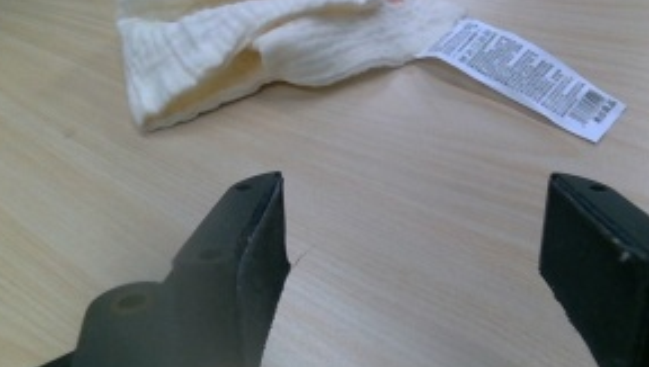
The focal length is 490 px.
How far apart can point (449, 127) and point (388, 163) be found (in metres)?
0.031

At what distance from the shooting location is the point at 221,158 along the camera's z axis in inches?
8.16

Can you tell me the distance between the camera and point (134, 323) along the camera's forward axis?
0.212 feet

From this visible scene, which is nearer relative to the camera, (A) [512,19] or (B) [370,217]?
(B) [370,217]

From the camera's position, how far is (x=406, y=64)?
0.754ft

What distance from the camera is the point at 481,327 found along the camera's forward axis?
138 millimetres

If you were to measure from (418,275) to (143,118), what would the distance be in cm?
14.2

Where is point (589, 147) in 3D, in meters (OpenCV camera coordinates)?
(0.100, -0.014, 0.176)

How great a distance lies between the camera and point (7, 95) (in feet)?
0.893

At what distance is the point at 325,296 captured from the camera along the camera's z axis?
0.155 meters

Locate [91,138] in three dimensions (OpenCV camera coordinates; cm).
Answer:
(-10.5, -2.1, 23.3)

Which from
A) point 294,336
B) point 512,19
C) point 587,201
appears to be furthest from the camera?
point 512,19

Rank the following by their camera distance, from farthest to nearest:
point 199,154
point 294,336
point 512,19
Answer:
point 512,19 > point 199,154 > point 294,336

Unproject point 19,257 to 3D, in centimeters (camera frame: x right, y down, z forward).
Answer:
(-11.1, 2.7, 19.0)

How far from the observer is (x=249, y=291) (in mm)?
74

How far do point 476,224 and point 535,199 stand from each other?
2.4cm

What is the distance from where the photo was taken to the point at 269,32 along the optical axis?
0.708 feet

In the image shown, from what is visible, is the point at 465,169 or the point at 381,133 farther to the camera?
the point at 381,133

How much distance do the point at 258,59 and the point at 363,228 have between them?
99mm

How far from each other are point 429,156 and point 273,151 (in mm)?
64

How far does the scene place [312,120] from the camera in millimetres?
215

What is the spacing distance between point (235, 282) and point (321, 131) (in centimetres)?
14.4

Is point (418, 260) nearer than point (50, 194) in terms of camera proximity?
Yes
